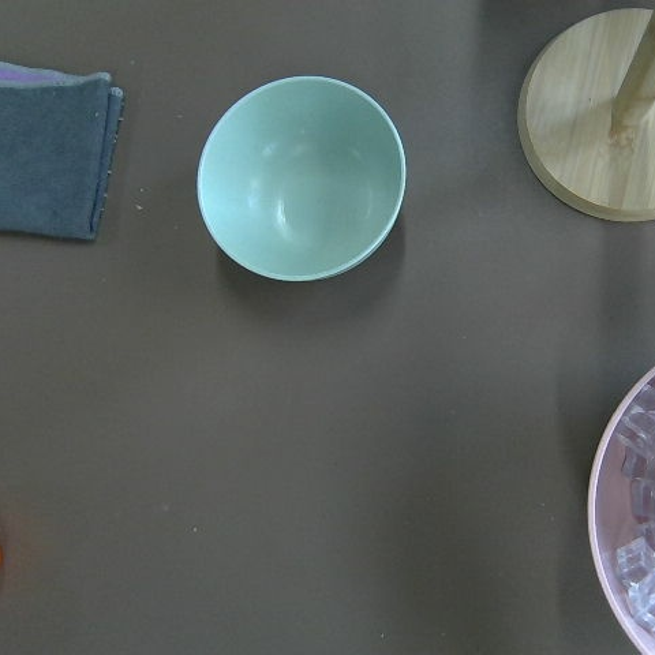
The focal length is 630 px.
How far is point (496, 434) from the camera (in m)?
0.421
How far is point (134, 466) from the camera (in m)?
0.442
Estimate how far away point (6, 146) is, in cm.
47.6
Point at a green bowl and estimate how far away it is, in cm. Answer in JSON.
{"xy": [302, 163], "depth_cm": 44.4}
